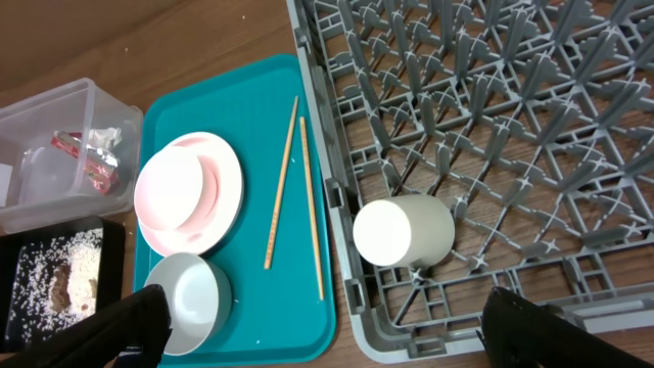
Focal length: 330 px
- fingertip distance (the white cup at column 403, row 224) (cm): 18.8
- forward gripper travel left to the grey dish rack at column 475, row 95 (cm): 26.3
- jaw alignment to the grey dish rack (cm; positive means right and down): (+14.8, -1.4)
